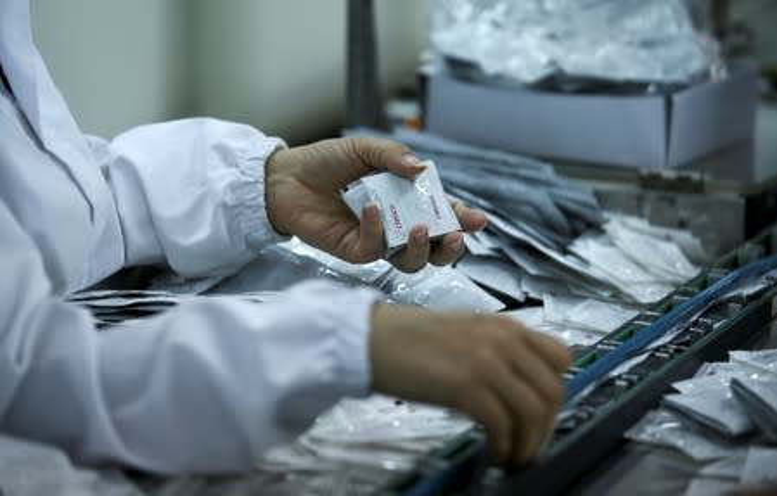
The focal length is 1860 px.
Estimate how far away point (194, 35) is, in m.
2.162
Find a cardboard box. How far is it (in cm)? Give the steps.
Pixel: (597, 121)
Opposite edges: (424, 118), (753, 125)
Size in pixels = √((753 − 424)² + (125 − 118)²) = 329 px
Physical size ≈ 36.0 cm
Depth = focal length × physical size / size in pixels = 1860 × 36.0 / 329 = 203.5 cm
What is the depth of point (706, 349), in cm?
144.4
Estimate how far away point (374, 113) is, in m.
2.199
